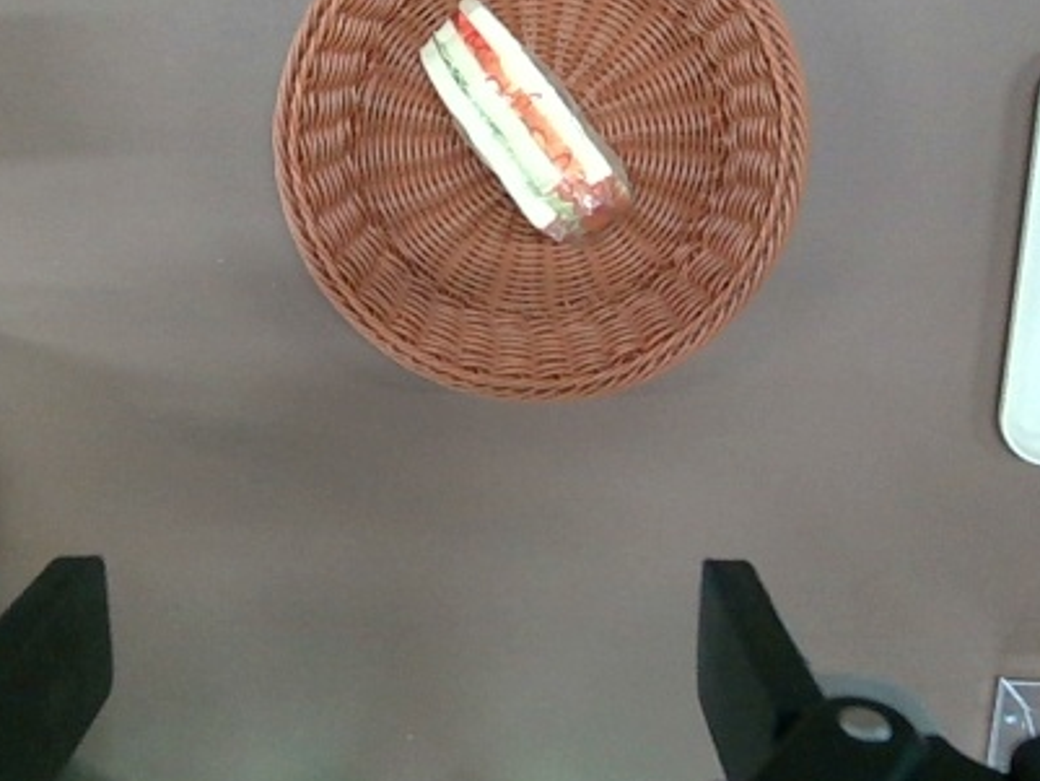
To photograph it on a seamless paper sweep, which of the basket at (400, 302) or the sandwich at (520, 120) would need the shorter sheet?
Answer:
the sandwich
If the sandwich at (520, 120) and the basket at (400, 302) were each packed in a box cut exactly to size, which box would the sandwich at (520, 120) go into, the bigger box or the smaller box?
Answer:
the smaller box
